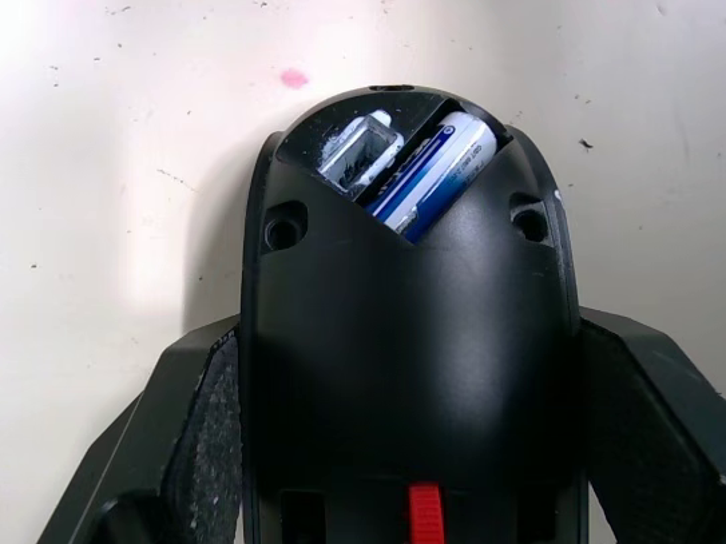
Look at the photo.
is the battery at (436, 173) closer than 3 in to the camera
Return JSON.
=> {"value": false}
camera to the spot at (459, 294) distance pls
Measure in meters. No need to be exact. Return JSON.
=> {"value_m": 0.08}
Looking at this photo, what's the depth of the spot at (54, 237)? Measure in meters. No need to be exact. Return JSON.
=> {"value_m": 0.11}
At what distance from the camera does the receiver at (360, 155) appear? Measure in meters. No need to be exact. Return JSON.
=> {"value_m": 0.10}
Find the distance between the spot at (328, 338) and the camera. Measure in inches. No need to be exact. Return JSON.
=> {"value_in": 3}
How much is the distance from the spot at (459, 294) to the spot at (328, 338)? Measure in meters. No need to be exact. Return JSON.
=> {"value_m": 0.02}
